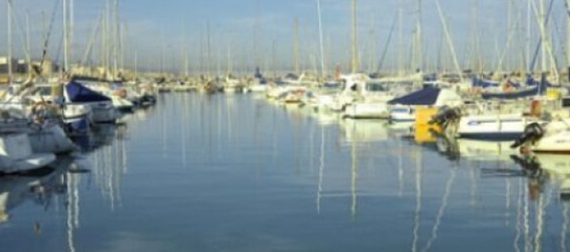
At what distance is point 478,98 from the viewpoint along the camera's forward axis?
4945 centimetres

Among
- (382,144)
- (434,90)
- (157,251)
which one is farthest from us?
(434,90)

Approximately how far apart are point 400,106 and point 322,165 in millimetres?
25306

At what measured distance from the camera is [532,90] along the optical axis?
158ft

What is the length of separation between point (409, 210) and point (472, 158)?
1299 cm

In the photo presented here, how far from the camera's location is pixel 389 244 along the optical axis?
1549 cm

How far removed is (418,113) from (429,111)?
608 millimetres

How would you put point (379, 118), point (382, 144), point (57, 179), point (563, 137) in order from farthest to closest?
point (379, 118) > point (382, 144) > point (563, 137) > point (57, 179)

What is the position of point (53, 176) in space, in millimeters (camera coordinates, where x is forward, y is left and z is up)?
(25927, 7464, -1646)

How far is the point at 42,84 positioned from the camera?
170ft

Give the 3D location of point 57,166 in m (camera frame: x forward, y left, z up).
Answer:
(28.96, 8.20, -1.45)

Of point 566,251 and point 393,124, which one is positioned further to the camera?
point 393,124

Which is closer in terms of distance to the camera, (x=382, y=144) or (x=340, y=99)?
(x=382, y=144)

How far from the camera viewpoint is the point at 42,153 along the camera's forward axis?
29.1 meters

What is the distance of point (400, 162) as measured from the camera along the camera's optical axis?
98.1 feet

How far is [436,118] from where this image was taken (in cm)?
4450

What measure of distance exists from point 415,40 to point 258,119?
17.6 metres

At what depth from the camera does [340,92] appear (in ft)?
232

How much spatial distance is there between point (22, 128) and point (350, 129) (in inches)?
888

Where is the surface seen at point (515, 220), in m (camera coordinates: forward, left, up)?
(18.22, -5.00, -2.06)

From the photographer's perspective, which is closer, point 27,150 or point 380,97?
point 27,150

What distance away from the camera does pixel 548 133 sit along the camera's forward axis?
1292 inches

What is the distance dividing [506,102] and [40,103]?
76.1ft
